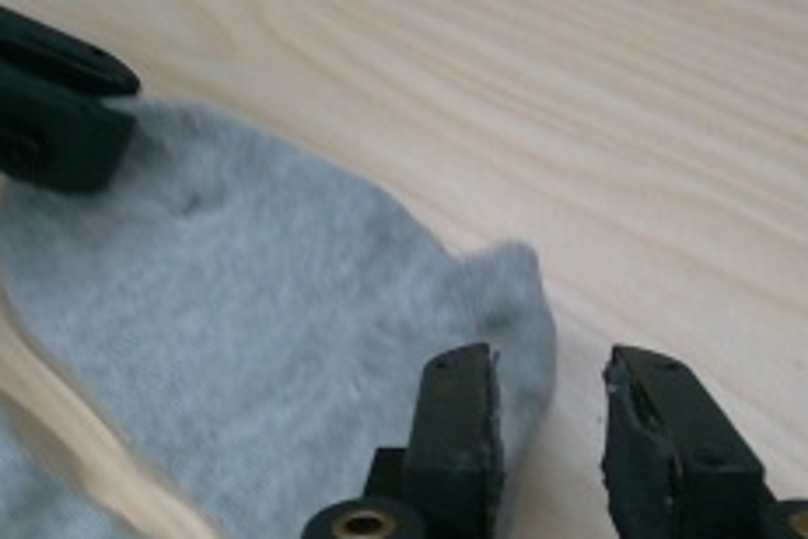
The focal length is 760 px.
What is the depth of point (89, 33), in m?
0.244
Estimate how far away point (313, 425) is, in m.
0.154
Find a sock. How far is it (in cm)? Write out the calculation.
Pixel: (236, 288)
Edges: (138, 449), (390, 197)
Span in pixels = sqrt((390 - 138)^2 + (449 - 197)^2) = 356 px
Real span ≈ 7.9 cm
Depth = focal length * real span / span in pixels = 760 * 7.9 / 356 = 16.9 cm
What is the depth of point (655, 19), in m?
0.216
